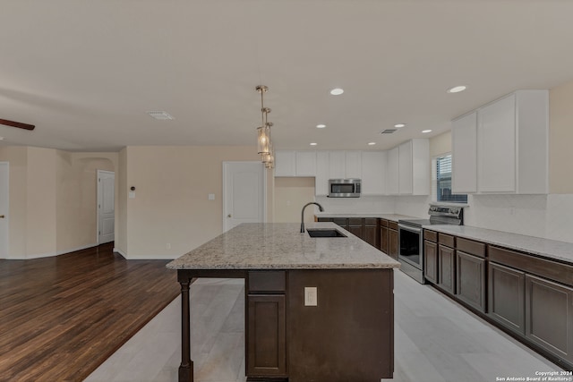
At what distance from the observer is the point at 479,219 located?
354cm

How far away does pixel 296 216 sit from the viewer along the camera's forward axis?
20.4ft

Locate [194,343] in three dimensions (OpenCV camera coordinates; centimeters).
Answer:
(-84, 140, 238)

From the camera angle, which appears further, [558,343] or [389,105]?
[389,105]

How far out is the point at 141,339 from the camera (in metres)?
2.46

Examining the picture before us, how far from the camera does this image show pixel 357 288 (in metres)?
1.81

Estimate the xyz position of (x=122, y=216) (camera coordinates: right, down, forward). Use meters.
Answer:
(-3.58, 0.55, 5.69)

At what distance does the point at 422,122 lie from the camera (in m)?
3.68

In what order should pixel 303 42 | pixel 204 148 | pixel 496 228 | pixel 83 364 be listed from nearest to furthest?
1. pixel 303 42
2. pixel 83 364
3. pixel 496 228
4. pixel 204 148

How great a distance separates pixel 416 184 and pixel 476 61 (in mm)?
3079

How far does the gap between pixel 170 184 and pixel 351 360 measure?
4796 mm

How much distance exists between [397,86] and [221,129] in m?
2.58

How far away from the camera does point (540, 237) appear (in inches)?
105

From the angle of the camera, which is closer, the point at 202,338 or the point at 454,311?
the point at 202,338

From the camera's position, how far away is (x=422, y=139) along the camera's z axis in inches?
189

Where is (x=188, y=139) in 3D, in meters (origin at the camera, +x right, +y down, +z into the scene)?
(-1.78, -0.94, 4.73)

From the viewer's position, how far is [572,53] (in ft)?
6.31

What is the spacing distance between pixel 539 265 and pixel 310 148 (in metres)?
4.10

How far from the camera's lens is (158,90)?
2.55 m

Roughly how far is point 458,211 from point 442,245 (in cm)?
88

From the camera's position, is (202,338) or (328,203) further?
(328,203)

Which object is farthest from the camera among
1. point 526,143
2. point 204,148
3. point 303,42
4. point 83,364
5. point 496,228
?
point 204,148

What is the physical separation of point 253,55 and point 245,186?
12.2 ft
